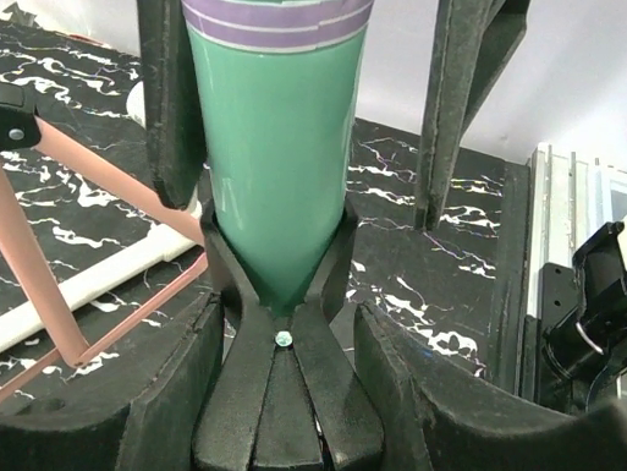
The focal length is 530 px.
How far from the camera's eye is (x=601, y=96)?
0.60 m

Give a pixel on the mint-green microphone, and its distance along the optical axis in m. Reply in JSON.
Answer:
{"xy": [276, 154], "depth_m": 0.108}

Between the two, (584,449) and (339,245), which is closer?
(584,449)

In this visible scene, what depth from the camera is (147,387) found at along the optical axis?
0.273 feet

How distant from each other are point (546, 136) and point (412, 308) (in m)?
0.32

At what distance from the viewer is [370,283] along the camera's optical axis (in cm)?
51.5

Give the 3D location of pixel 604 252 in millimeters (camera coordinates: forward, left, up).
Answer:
(399, -217, -13)

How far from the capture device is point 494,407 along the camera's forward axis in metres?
0.07

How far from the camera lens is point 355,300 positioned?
0.50 meters

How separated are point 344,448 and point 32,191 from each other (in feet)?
1.73

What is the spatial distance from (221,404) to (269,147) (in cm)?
5.3

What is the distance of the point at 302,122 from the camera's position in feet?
0.34

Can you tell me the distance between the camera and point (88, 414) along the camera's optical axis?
66 millimetres

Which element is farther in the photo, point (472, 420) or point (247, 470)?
point (247, 470)

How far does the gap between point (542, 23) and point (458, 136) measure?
54.3 cm

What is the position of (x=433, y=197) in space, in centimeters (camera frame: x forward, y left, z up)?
(10.6, -2.4, 0.7)

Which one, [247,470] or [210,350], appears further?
[210,350]

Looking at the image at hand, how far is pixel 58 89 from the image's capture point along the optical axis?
2.062 ft
